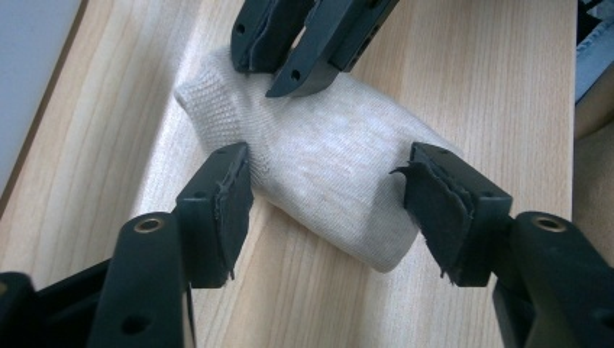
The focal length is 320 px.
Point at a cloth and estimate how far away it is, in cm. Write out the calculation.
Location: (333, 167)
Edges: (201, 65), (401, 198)
Apparent size = √((401 − 201)² + (198 − 65)²) = 240 px
Physical size ≈ 7.5 cm
Distance = focal length × physical size ÷ apparent size = 320 × 7.5 ÷ 240 = 10.0 cm
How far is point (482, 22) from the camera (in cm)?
14.9
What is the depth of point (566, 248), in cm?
6.1
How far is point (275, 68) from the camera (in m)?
0.102
